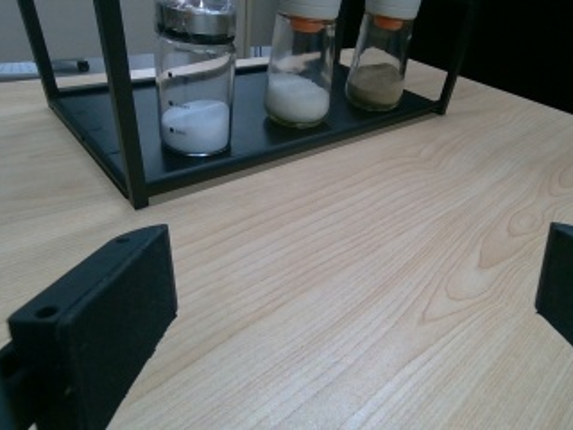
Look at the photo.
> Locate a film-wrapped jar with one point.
The camera can't see the film-wrapped jar from here.
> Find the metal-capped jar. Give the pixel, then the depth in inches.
(196, 76), 11.1 in
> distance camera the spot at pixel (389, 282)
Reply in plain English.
9.1 in from the camera.
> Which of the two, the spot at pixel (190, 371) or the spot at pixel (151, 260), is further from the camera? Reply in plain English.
The spot at pixel (190, 371) is more distant.
